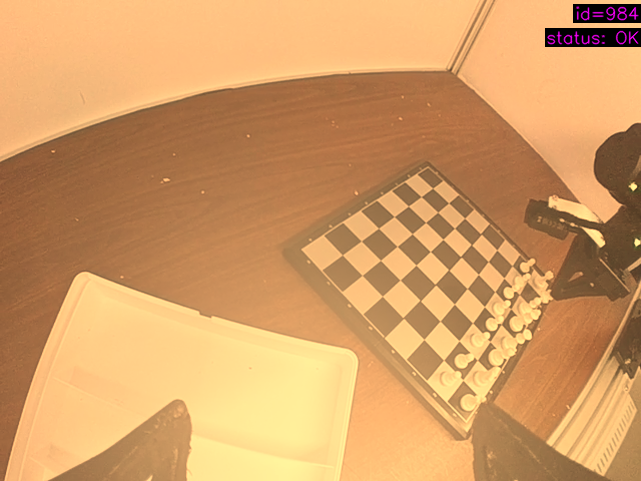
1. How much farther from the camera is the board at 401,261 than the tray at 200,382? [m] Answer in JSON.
{"value_m": 0.106}
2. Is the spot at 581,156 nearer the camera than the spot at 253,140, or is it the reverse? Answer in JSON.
{"value": "spot at 253,140"}
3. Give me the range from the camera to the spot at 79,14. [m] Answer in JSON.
{"value_m": 0.291}
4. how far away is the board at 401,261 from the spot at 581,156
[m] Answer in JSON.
{"value_m": 0.585}
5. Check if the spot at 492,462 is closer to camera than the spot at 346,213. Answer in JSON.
{"value": true}
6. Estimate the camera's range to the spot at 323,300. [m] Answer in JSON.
{"value_m": 0.354}
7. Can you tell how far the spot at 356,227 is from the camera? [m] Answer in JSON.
{"value_m": 0.396}
